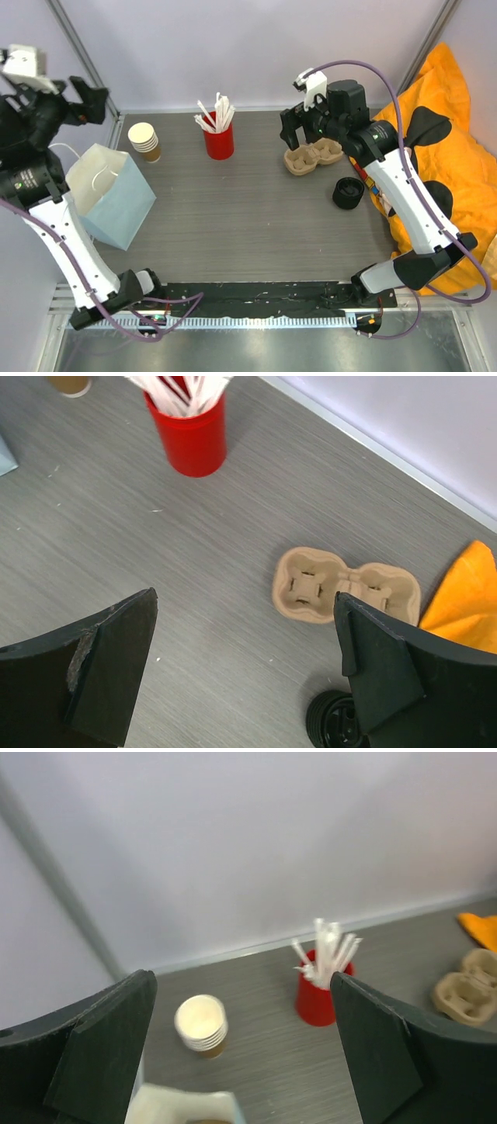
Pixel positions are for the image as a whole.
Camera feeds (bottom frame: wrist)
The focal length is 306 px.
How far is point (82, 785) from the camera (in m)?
0.488
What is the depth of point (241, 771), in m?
0.531
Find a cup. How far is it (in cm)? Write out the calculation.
Position in the image: (201, 1023)
Endpoints: (190, 998), (215, 1048)
Apparent size = √((215 - 190)² + (1048 - 998)²) = 56 px
Actual size ≈ 10.7 cm
Depth = focal length · actual size / apparent size = 306 · 10.7 / 56 = 58.5 cm
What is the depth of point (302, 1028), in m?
0.683
